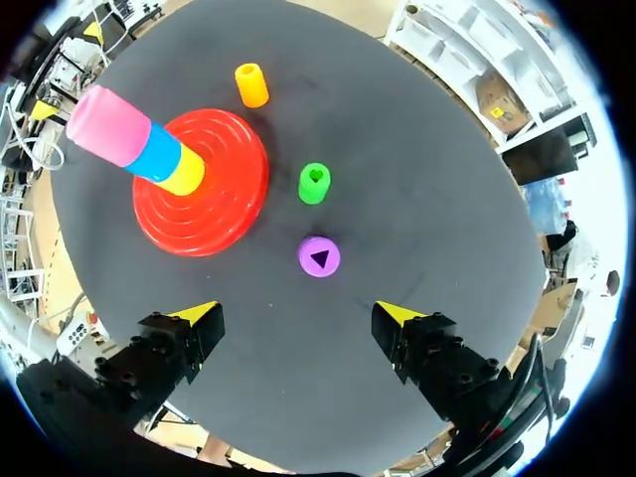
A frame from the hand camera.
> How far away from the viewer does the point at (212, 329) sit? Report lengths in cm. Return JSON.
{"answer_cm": 9.3}
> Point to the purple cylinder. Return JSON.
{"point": [319, 257]}
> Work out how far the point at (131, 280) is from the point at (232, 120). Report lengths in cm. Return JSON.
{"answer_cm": 24.2}
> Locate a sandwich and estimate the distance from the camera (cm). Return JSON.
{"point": null, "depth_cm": null}
